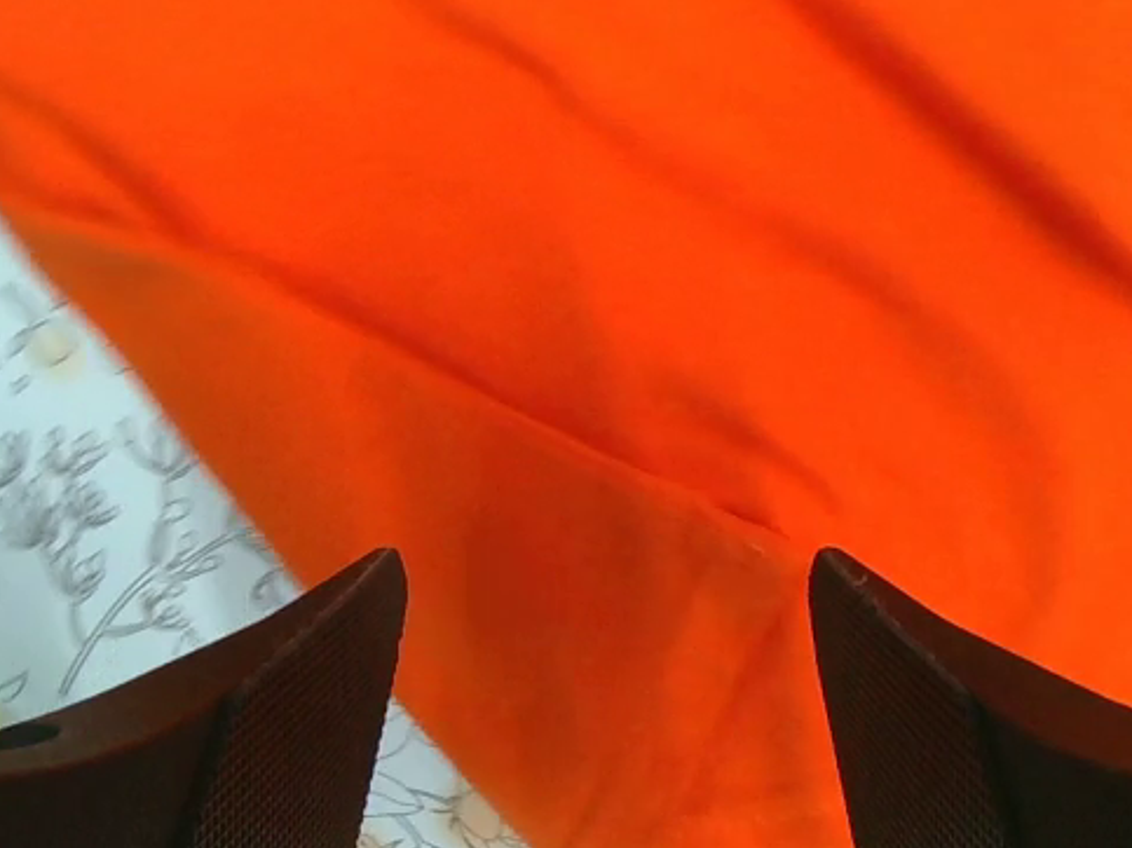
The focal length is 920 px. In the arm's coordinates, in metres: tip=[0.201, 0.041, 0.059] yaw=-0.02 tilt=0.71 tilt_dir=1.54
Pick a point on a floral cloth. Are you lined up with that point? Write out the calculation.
Floral cloth: pixel (87, 556)
Spot straight below the gripper: (604, 505)
Offset right in the image ≈ -0.114 m
Offset up in the image ≈ -0.013 m
Image right, in the arm's axes = (cos(yaw), sin(yaw)) = (cos(-0.02), sin(-0.02)) = (1.000, -0.020)
Image up, in the arm's axes = (-sin(yaw), cos(yaw)) = (0.020, 1.000)
Move = offset right * image right + offset up * image up = -0.114 * (1.000, -0.020) + (-0.013) * (0.020, 1.000) = (-0.114, -0.011) m
New position = tip + move = (0.201, 0.041) + (-0.114, -0.011) = (0.087, 0.030) m
Length of the move = sqrt((-0.114)^2 + (-0.011)^2) = 0.115 m
Lined up (within 0.02 m)? 0.115 >= 0.02, so no
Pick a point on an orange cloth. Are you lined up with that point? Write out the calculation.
Orange cloth: pixel (594, 242)
Spot straight below the gripper: (604, 505)
Offset right in the image ≈ -0.002 m
Offset up in the image ≈ 0.055 m
Image right, in the arm's axes = (cos(yaw), sin(yaw)) = (cos(-0.02), sin(-0.02)) = (1.000, -0.020)
Image up, in the arm's axes = (-sin(yaw), cos(yaw)) = (0.020, 1.000)
Move = offset right * image right + offset up * image up = -0.002 * (1.000, -0.020) + 0.055 * (0.020, 1.000) = (-0.001, 0.055) m
New position = tip + move = (0.201, 0.041) + (-0.001, 0.055) = (0.200, 0.096) m
Length of the move = sqrt((-0.001)^2 + 0.055^2) = 0.055 m
Lined up (within 0.02 m)? 0.055 >= 0.02, so no
